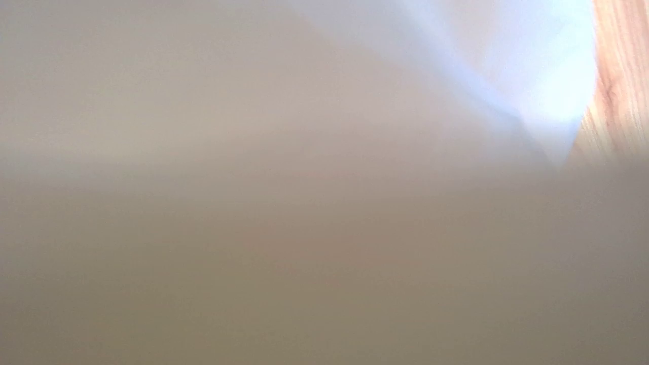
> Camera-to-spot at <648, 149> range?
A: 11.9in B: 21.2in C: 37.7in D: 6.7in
A
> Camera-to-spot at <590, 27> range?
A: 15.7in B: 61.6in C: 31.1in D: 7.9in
D
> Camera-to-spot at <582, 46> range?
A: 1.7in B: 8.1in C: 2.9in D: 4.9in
B
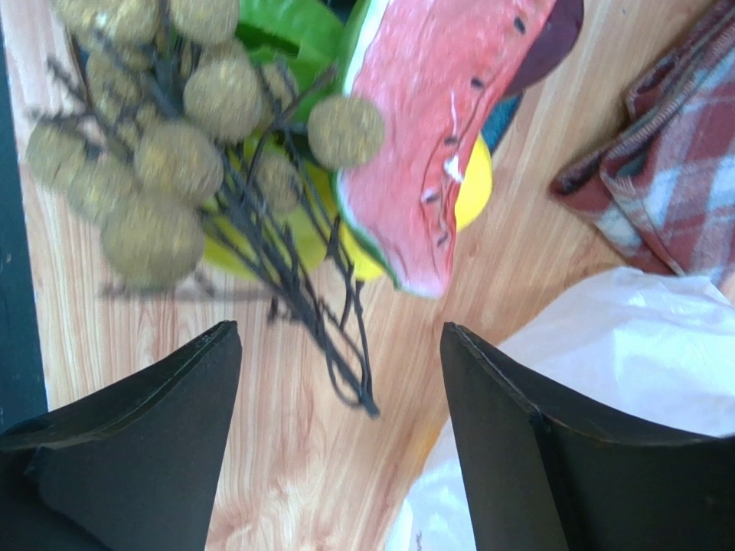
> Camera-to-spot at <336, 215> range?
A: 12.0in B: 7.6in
B
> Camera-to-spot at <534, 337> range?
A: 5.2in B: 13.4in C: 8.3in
B
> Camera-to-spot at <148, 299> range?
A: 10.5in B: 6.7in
A
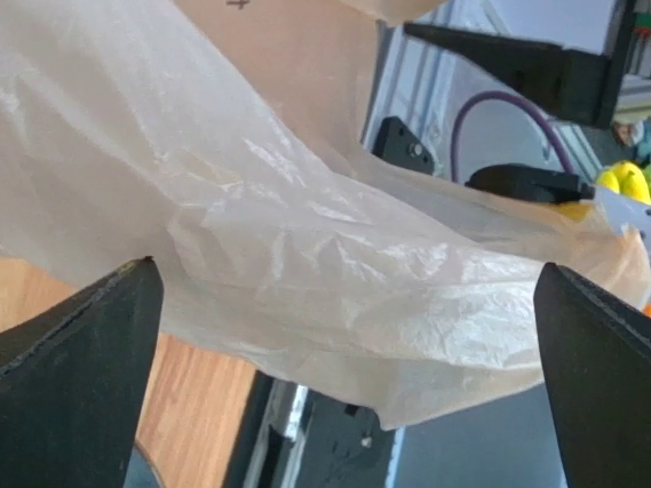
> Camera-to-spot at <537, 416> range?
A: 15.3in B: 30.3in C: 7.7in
B
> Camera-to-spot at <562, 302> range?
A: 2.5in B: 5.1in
B
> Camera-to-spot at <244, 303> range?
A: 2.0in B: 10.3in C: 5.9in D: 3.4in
C
